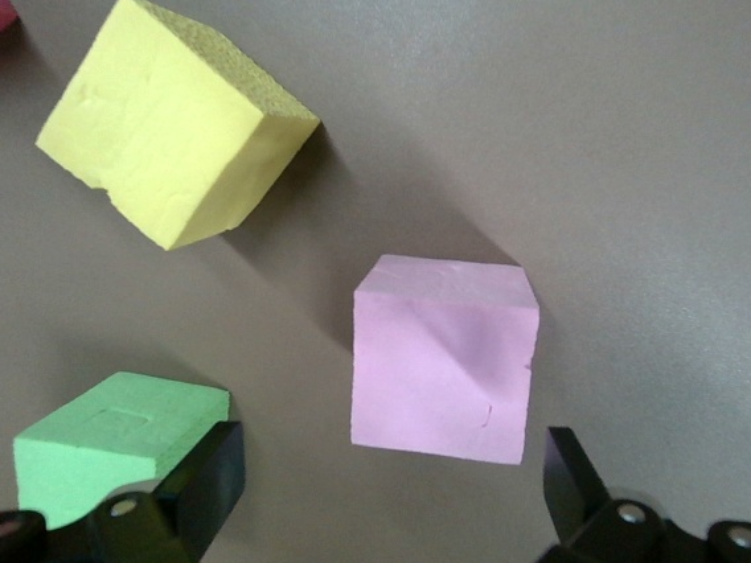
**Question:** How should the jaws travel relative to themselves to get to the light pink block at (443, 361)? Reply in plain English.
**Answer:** For the jaws to reach the light pink block at (443, 361), they need to travel 0.016 m right, 0.025 m up and 0.016 m forward.

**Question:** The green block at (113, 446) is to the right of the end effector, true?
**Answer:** No

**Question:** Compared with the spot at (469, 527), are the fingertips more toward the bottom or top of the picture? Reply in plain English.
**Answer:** The fingertips are nearer the top of the picture than the spot at (469, 527).

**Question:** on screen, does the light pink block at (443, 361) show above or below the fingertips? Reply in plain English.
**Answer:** In the frame, the light pink block at (443, 361) is above the fingertips.

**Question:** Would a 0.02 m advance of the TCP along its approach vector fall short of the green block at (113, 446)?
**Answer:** Yes

